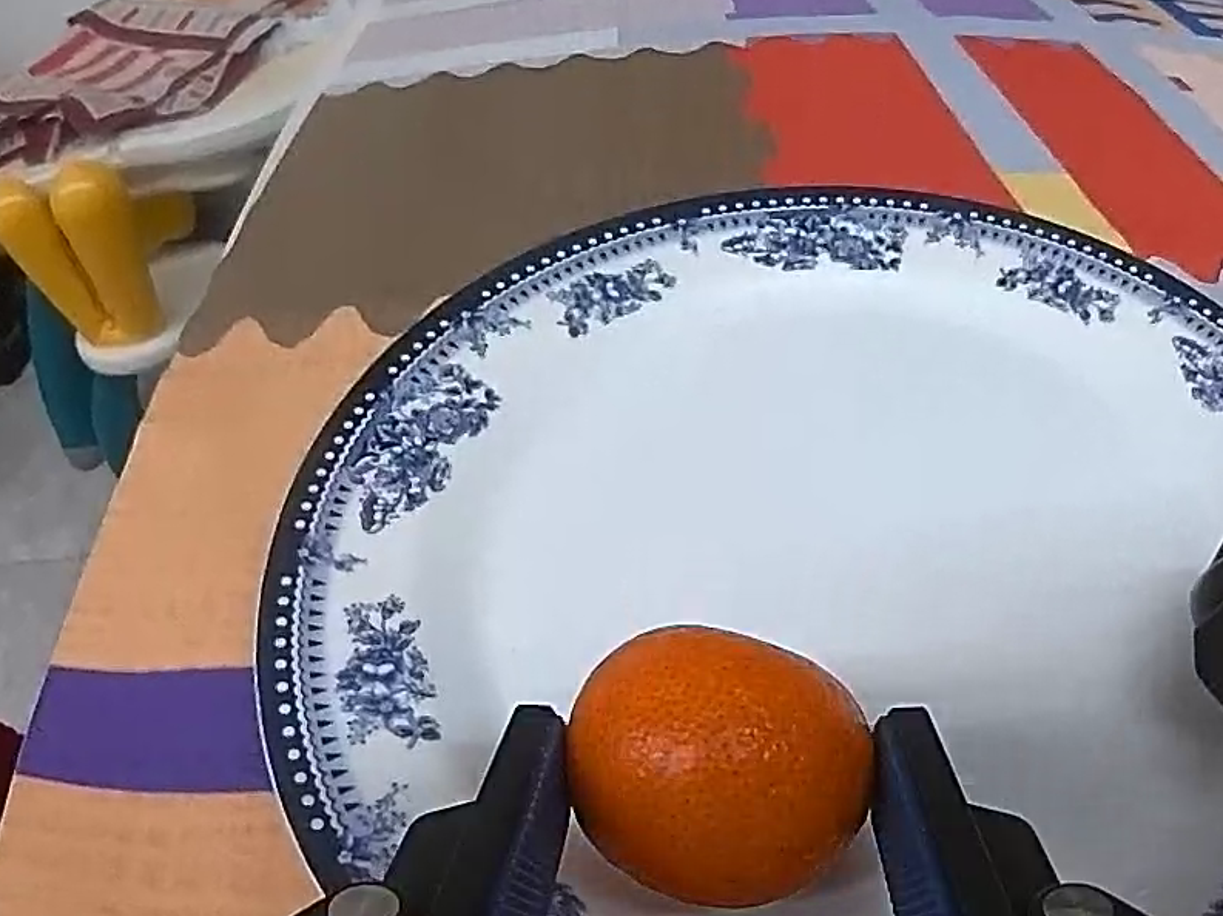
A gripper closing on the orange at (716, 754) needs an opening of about four centimetres.
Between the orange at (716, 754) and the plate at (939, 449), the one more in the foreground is the orange.
